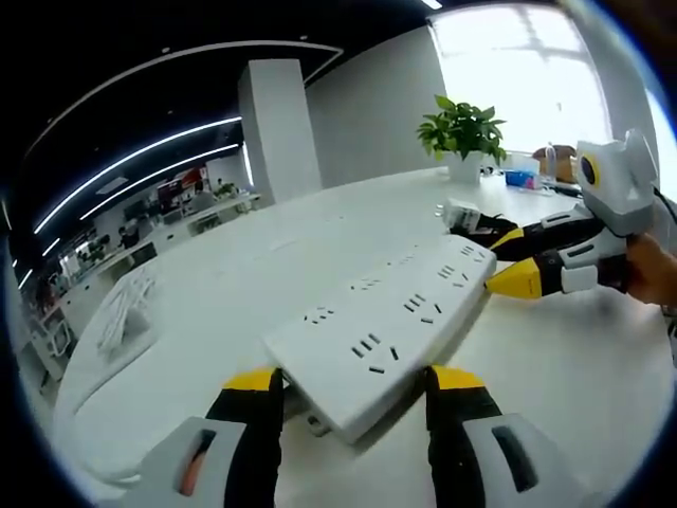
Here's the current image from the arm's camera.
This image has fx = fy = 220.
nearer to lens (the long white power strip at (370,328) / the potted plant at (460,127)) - the long white power strip
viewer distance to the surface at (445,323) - 11.3 centimetres
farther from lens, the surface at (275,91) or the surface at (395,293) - the surface at (275,91)
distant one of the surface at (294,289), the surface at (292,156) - the surface at (292,156)
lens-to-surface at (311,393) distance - 8.5 centimetres
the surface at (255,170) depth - 251.1 centimetres
